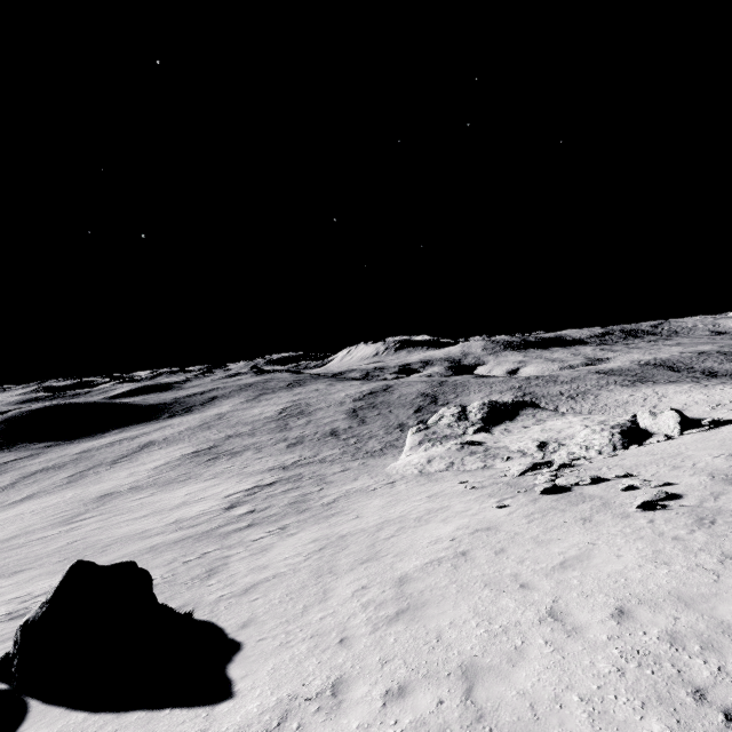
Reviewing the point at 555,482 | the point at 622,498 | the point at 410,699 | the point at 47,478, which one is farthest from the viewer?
the point at 47,478

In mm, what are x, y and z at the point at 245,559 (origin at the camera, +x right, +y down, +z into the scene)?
(-4868, 7821, 14766)

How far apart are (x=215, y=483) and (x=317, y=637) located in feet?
115

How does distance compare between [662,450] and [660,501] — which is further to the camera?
[662,450]

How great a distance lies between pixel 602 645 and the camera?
573cm

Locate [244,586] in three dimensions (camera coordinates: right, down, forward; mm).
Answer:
(-3963, 7162, 11906)

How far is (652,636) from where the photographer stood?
570 centimetres

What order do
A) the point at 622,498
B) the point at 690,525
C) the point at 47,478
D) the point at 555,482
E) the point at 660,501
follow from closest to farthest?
the point at 690,525 < the point at 660,501 < the point at 622,498 < the point at 555,482 < the point at 47,478

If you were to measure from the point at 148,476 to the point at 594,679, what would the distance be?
2270 inches

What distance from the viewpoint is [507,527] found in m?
12.4

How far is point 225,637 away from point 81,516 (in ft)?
112

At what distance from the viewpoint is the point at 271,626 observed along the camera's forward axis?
8797 millimetres

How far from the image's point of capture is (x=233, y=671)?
7219 mm

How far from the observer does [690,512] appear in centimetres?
1030

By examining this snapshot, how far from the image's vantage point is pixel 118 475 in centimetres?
5575

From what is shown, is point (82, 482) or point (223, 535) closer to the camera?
point (223, 535)

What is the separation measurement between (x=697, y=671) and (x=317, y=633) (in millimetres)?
6580

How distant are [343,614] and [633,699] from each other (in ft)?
19.1

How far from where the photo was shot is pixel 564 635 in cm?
619

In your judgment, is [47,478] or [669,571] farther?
[47,478]

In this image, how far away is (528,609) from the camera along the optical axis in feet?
23.7

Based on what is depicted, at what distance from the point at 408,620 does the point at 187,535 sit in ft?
57.8

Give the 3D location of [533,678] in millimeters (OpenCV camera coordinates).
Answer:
(2452, 4577, 5355)
